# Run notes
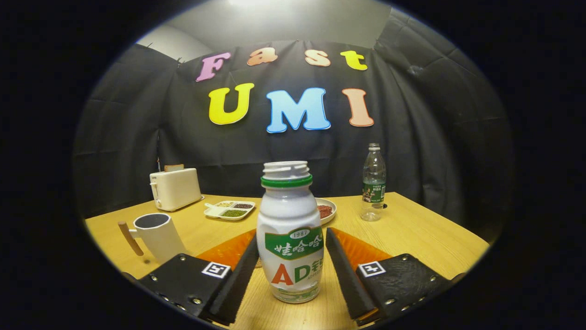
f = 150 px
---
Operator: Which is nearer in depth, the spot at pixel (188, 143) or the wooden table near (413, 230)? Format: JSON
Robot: {"answer": "wooden table near (413, 230)"}
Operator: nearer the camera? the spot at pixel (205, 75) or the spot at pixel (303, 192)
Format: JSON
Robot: {"answer": "spot at pixel (303, 192)"}
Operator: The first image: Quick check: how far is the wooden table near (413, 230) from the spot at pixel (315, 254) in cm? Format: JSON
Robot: {"answer_cm": 32.7}
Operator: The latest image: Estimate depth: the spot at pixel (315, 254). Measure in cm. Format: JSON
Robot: {"answer_cm": 10.6}
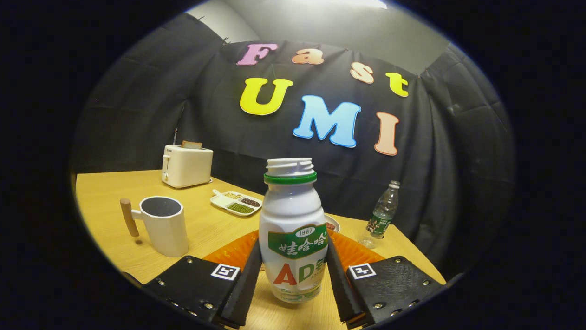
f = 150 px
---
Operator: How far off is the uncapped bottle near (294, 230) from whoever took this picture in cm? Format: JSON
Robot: {"answer_cm": 9.0}
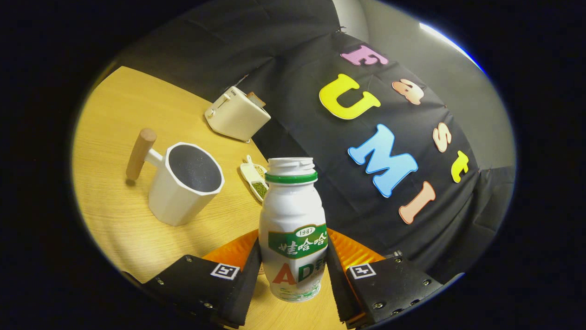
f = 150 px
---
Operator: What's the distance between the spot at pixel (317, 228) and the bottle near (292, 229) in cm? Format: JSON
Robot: {"answer_cm": 1.9}
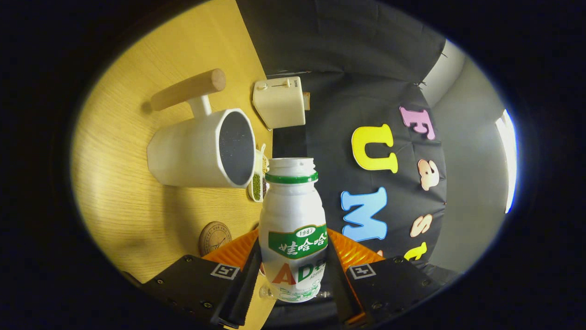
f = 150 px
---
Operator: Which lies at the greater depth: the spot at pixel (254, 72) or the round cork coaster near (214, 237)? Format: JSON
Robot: {"answer": "spot at pixel (254, 72)"}
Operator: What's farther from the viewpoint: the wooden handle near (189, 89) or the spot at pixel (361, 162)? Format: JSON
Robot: {"answer": "spot at pixel (361, 162)"}
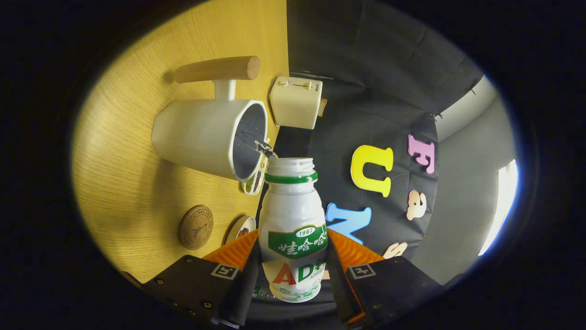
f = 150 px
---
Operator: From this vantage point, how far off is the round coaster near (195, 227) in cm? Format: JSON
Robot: {"answer_cm": 16.2}
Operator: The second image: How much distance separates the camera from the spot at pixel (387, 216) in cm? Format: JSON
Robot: {"answer_cm": 32.0}
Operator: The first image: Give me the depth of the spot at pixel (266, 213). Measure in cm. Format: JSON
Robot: {"answer_cm": 10.7}
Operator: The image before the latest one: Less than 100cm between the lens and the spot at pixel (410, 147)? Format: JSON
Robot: {"answer": true}
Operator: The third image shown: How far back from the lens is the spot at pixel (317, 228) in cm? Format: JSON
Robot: {"answer_cm": 9.7}
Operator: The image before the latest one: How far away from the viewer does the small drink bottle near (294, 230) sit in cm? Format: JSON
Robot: {"answer_cm": 9.0}
